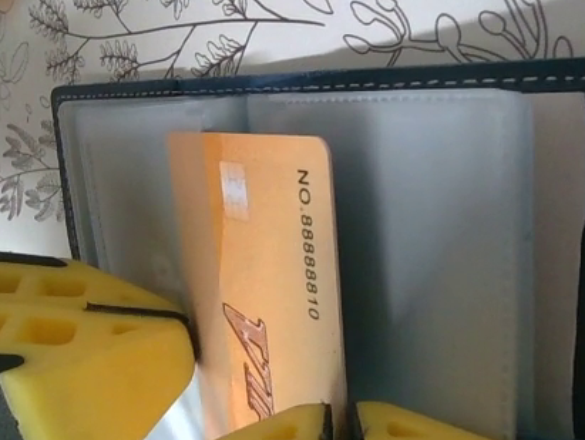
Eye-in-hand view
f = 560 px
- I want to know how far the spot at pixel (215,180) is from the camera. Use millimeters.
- Approximately 108 mm.
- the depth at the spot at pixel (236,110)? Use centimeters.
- Estimated at 11.0 cm.
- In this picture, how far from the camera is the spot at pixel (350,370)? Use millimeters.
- Depth: 99 mm.
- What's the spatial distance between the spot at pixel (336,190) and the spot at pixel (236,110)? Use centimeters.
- Close to 3.0 cm.
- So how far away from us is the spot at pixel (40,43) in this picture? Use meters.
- The spot at pixel (40,43) sits about 0.182 m away.
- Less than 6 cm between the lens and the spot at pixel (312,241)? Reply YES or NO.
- NO
